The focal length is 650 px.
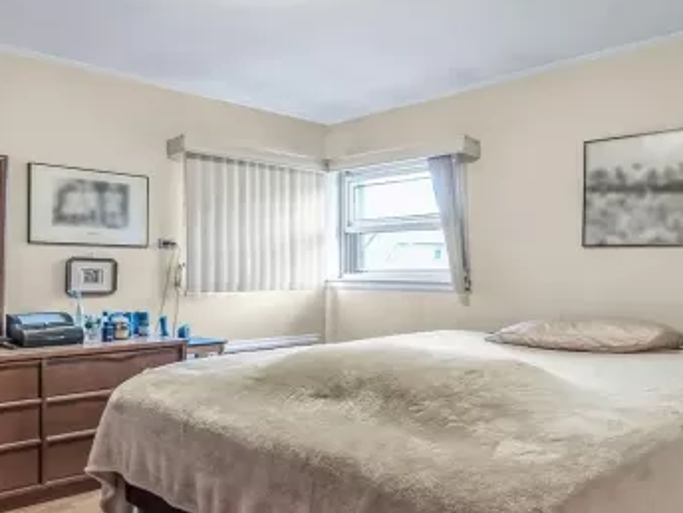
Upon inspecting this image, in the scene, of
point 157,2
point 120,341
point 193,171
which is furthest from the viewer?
point 193,171

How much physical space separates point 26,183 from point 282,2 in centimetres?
171

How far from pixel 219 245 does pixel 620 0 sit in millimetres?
2648

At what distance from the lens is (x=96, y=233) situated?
3.72 metres

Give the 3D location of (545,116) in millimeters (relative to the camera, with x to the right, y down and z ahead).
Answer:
(1167, -808, 3900)

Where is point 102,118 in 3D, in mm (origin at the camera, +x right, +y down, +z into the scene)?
(-1419, -811, 3766)

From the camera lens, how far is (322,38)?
3342 mm

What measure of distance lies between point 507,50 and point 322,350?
2204mm

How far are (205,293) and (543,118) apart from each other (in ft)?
7.71

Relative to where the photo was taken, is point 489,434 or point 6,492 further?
point 6,492

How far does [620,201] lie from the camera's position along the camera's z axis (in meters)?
3.57

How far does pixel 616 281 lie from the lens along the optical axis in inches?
142

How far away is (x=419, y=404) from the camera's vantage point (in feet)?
5.75

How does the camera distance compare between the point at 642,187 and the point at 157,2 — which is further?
the point at 642,187

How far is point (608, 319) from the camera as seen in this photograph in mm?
3375

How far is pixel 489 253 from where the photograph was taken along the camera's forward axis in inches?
163

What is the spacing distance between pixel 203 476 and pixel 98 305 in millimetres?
2119

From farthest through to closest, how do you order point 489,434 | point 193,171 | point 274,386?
point 193,171 → point 274,386 → point 489,434

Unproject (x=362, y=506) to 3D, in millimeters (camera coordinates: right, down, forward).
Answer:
(43, 564, 1457)

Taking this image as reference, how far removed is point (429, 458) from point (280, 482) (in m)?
0.43

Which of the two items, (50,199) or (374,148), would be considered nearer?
(50,199)

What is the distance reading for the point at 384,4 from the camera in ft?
9.67

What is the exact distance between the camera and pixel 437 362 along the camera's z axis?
6.31ft
